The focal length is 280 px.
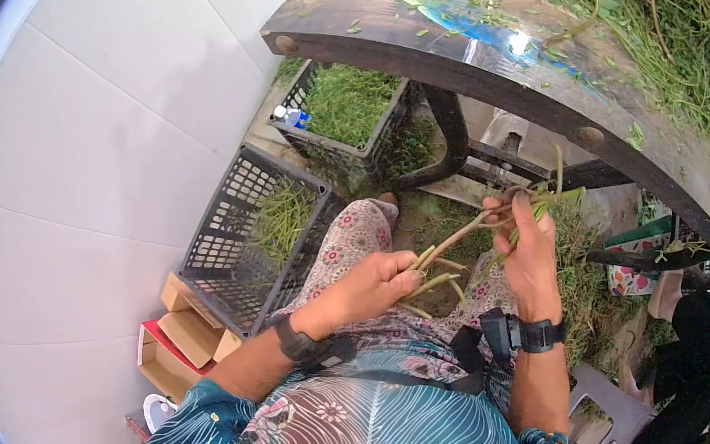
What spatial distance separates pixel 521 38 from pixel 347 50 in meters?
0.18

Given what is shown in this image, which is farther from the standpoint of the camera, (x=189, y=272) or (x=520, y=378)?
(x=189, y=272)

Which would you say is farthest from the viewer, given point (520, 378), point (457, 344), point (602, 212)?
point (602, 212)

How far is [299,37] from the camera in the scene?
24.9cm

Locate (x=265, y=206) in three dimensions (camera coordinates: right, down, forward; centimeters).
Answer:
(-33.6, -6.0, 102.0)

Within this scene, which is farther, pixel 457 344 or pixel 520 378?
pixel 457 344

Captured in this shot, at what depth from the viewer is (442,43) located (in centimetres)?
20.9

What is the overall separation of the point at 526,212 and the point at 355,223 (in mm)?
286

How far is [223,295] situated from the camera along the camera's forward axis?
0.85 m

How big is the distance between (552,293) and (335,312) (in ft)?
0.74

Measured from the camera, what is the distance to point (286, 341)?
271 mm

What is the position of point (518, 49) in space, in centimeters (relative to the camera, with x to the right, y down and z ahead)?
(15.1, -16.5, 19.5)

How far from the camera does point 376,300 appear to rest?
269mm

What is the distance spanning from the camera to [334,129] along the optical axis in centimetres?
76.9

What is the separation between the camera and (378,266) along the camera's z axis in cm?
28.1

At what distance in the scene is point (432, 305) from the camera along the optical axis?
88.4 centimetres

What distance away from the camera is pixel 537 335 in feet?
0.77

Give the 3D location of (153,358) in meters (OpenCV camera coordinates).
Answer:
(-0.881, 0.578, 0.876)

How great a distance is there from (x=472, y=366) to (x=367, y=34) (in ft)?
1.34

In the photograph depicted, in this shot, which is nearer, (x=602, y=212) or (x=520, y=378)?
(x=520, y=378)

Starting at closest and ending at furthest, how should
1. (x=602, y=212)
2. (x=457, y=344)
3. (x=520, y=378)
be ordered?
1. (x=520, y=378)
2. (x=457, y=344)
3. (x=602, y=212)

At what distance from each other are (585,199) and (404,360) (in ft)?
3.37

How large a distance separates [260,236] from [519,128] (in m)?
0.90
